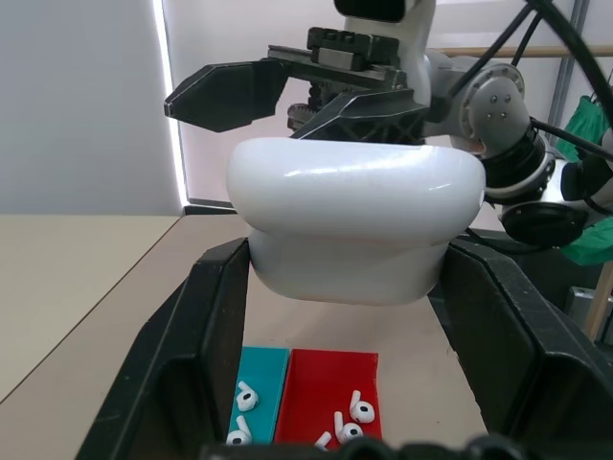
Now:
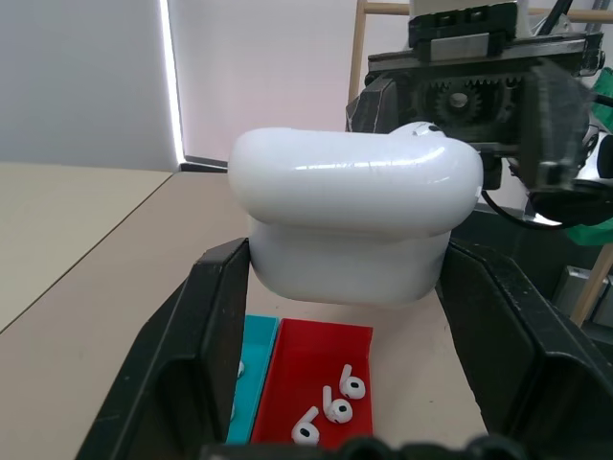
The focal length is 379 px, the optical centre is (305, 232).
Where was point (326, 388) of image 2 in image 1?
[337, 413]
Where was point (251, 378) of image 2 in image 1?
[266, 407]
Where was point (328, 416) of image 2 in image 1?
[340, 440]
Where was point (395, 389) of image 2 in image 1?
[403, 411]
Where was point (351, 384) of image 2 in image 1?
[361, 408]
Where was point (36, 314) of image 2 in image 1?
[58, 357]
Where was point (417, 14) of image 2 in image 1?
moved
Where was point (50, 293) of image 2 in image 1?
[70, 336]
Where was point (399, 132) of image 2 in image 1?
moved
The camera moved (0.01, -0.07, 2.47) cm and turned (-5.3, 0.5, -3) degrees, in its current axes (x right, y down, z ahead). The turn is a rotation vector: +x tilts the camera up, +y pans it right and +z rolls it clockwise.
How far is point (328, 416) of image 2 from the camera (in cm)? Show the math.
In image 1: (340, 440)
Lens distortion: small
With the camera's turn undone = (340, 440) rotated by (5.3, -0.5, 3) degrees = (326, 398)
Parallax in y = 398 − 416 = -18 px
Pixels from centre = 398 − 232 = 166 px
Depth = (focal length × move down − pixels from centre × move ahead) / parallax = (379 × (-0.07) − 166 × 2.47) / (-18) = (-26.53 − 410.02) / (-18) = -436.55 / (-18) = 24.3 cm
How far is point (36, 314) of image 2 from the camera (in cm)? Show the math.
In image 1: (58, 357)
Lens distortion: small
With the camera's turn undone = (58, 357) rotated by (5.3, -0.5, 3) degrees = (54, 307)
Parallax in x = 54 − 36 = 18 px
Pixels from centre = 54 − 305 = -251 px
Depth = (focal length × move right − pixels from centre × move ahead) / parallax = (379 × 0.01 − (-251) × 2.47) / 18 = (3.79 − (-619.97)) / 18 = 623.76 / 18 = 34.7 cm
